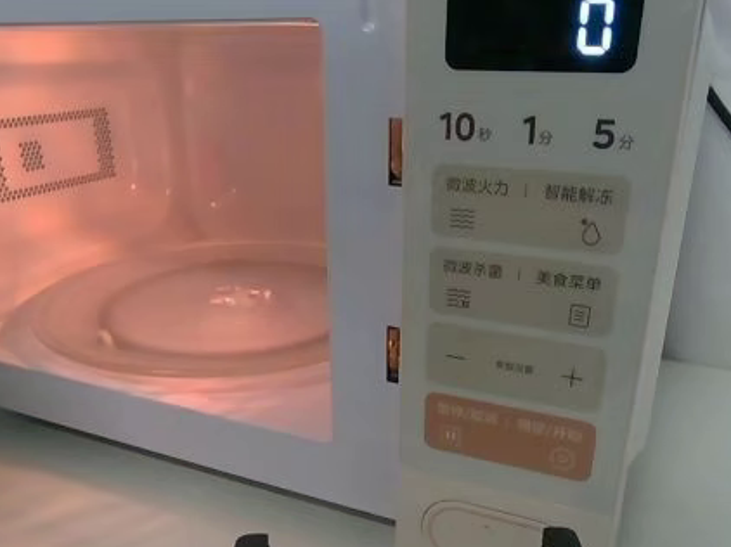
Which is closest to the camera between point (144,210) and the button at (487,539)?
button at (487,539)
Can you tell how far point (54,291) is from the camera? Measure in mm.
460
Would you say point (184,16) sits under 300 mm away from the camera?
yes
what is distance of point (622,414) to the camera
Measure in mm.
207
Range to point (671,428)? Measure in mm.
396
